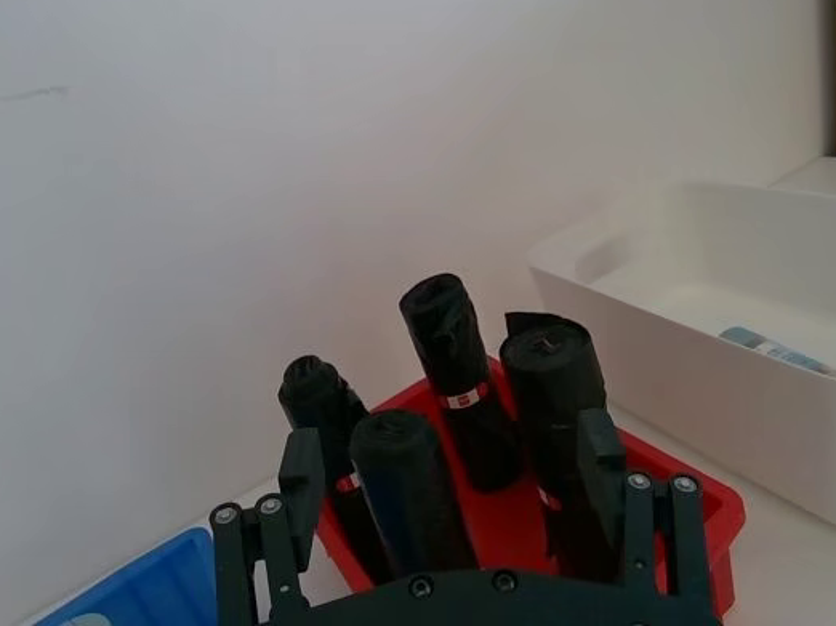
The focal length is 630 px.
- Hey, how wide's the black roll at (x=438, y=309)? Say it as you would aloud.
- four centimetres
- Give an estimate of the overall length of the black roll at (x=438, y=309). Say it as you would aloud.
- sixteen centimetres
